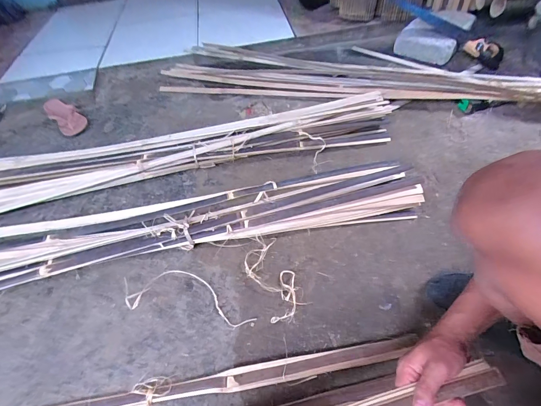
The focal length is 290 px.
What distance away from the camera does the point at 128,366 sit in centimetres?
55.1

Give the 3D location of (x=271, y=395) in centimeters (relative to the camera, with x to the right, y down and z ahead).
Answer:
(0.2, 33.4, 50.5)

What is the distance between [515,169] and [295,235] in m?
0.501

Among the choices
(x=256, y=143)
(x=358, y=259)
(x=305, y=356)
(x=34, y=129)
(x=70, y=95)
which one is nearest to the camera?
(x=305, y=356)

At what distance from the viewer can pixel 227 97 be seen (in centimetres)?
106.8

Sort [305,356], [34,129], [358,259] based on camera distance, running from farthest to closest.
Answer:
[34,129] → [358,259] → [305,356]

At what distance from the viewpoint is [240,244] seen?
27.28 inches

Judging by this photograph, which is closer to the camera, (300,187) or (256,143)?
(300,187)

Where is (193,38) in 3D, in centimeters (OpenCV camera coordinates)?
(-40.7, -86.7, 153.6)

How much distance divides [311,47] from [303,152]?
676 millimetres

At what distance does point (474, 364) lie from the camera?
385 mm

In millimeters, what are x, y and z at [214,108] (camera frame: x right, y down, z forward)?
(-197, -329, 1020)

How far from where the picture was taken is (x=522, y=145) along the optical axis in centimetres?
81.5

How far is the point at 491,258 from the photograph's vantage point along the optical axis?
0.774 ft

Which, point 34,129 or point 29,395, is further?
point 34,129

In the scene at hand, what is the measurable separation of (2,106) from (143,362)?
3.787 ft

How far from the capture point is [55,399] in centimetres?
52.7

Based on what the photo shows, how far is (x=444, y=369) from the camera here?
1.187 ft

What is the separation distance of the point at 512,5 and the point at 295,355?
1.423m

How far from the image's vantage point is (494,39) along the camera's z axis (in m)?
1.070

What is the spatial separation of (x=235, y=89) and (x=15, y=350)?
0.955 m

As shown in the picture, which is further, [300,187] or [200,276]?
[300,187]

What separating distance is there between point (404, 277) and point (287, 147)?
0.464 meters
